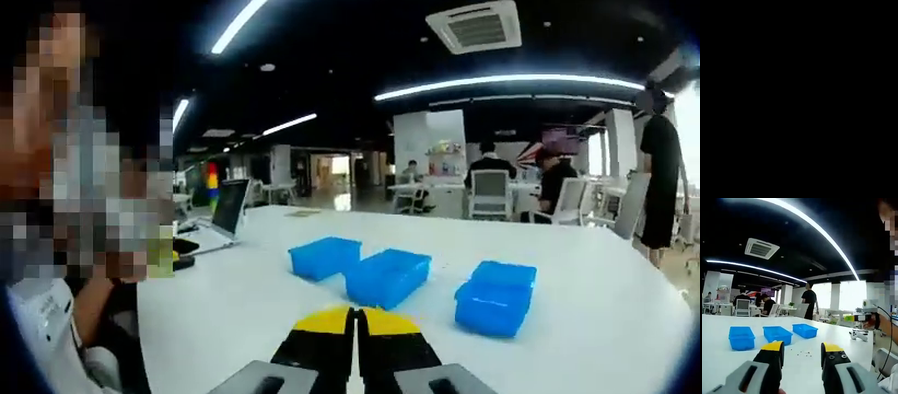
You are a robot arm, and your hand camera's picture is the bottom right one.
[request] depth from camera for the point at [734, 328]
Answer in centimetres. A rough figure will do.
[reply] Approx. 35cm
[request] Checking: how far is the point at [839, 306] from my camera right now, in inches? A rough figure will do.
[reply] Approx. 167in
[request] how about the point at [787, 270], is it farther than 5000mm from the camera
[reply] No
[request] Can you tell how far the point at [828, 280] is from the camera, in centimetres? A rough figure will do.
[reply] Approx. 477cm
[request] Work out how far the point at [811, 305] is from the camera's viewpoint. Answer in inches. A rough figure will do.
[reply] Approx. 87in
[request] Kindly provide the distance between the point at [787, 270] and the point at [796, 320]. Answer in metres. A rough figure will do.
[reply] Approx. 3.25m
